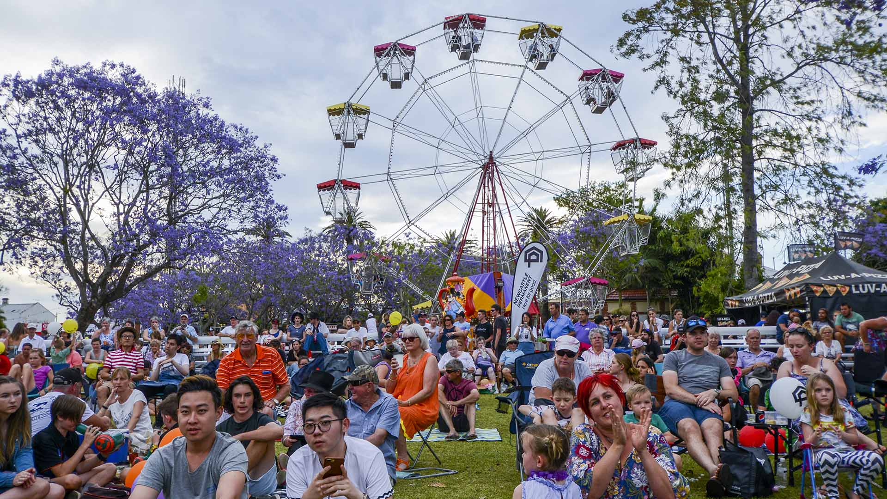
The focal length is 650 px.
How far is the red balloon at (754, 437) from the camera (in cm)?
593.0
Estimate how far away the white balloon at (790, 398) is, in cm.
503.5
